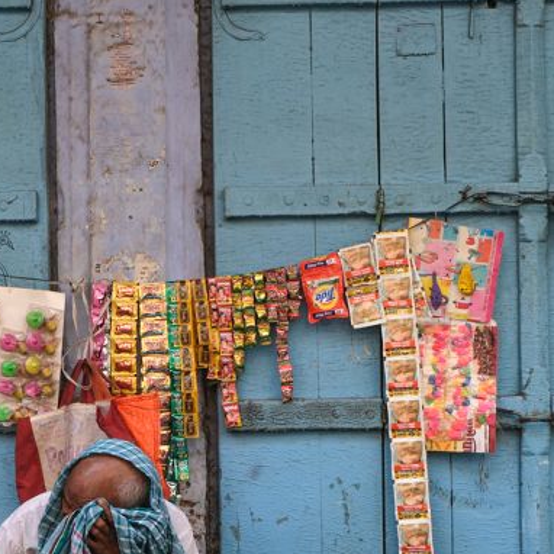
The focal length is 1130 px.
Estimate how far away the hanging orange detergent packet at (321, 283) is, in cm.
416.4
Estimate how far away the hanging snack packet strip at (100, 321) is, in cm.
422.7
